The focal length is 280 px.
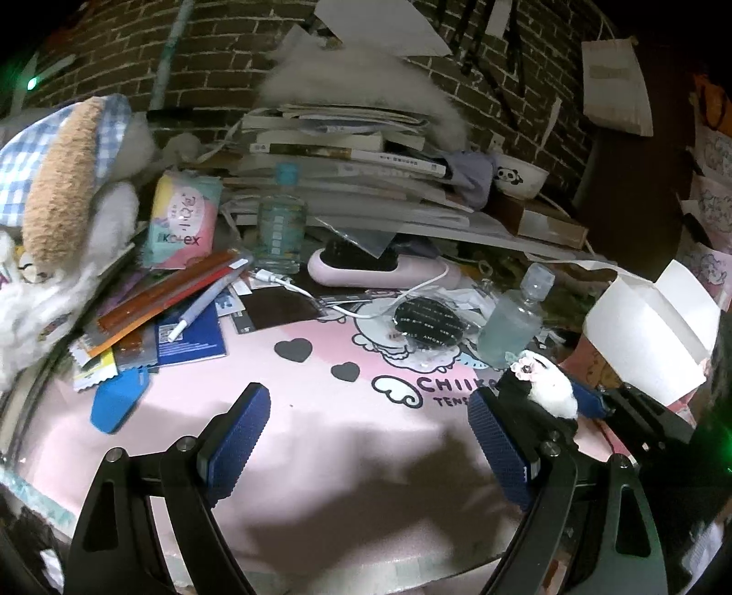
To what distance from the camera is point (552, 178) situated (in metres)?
0.64

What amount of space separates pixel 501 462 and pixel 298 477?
105 millimetres

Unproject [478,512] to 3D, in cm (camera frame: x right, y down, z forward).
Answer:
(7.0, 12.4, 13.2)

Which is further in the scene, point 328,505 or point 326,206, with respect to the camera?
point 326,206

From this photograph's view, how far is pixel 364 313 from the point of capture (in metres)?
0.27

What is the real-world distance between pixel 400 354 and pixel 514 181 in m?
0.33

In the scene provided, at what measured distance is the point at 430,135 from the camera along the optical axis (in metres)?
0.41

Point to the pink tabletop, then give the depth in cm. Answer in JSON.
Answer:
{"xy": [320, 435], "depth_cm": 15.7}

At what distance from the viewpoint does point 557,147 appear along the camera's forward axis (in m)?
0.58

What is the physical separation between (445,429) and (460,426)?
0.048ft

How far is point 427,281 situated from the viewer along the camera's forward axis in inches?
12.02

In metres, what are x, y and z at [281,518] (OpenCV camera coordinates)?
(-0.042, 0.103, 0.109)

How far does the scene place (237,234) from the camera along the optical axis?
0.28 metres

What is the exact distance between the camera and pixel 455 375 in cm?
23.3

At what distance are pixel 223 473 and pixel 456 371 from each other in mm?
208

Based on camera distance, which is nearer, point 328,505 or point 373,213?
point 328,505

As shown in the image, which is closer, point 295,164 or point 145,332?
point 145,332

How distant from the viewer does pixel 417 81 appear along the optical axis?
35.7 centimetres
